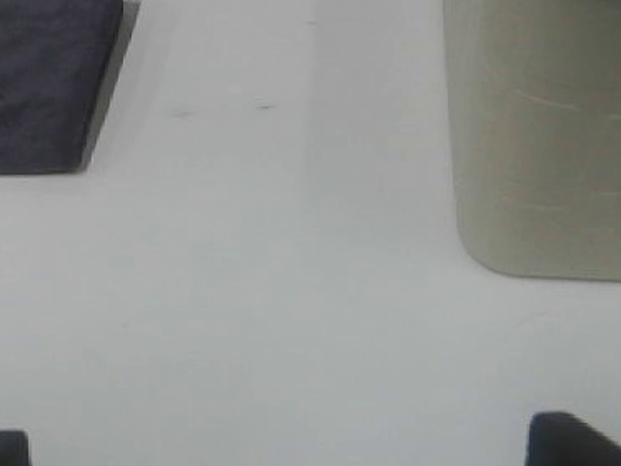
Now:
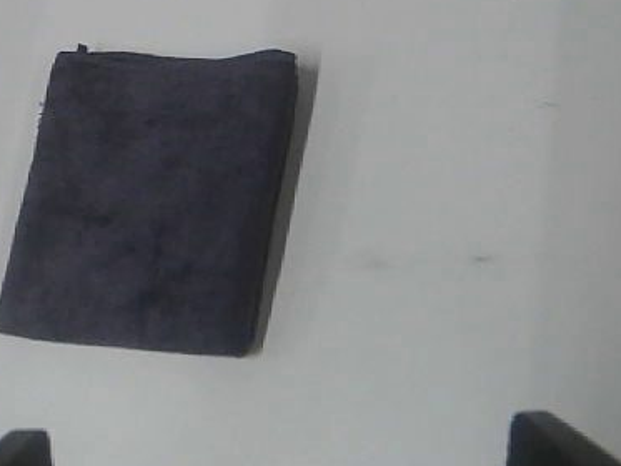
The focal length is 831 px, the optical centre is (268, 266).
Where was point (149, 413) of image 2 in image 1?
out of view
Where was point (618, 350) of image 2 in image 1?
[365, 153]
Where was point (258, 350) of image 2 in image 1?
[84, 169]
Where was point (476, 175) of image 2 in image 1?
[260, 60]
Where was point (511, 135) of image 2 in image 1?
[285, 38]
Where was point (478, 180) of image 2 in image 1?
[262, 62]
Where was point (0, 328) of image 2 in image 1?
out of view
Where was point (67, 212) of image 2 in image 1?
out of view
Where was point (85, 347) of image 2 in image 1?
out of view
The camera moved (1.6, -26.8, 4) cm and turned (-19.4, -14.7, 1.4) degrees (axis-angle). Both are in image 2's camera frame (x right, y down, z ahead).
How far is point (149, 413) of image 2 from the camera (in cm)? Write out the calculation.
Match in image 1: out of view, so can't triangulate
Estimated depth: about 43.5 cm
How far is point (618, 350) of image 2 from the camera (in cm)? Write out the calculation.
Match in image 1: (365, 153)
Lens distortion: small
Without the rotation = (365, 153) rotated by (19.4, 14.7, -1.4) degrees = (614, -188)
Parallax in y = -188 - 350 = -538 px
Pixels from centre = -188 - 266 = -454 px
Depth = (focal length * move down - pixels from centre * move ahead) / parallax = (831 * (-26.8) - (-454) * 4) / (-538) = (-22270.8 - (-1816)) / (-538) = -20454.8 / (-538) = 38.0 cm
